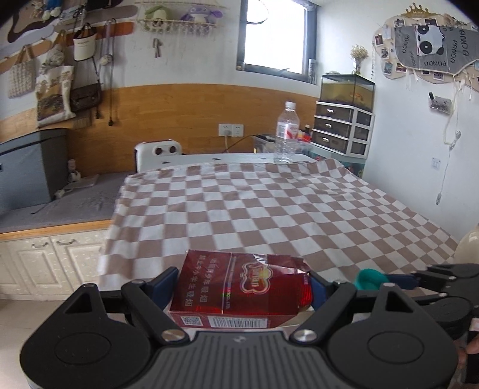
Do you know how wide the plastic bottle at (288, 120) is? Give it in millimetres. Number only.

68

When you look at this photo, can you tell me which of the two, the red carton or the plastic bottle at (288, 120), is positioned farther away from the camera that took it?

plastic bottle

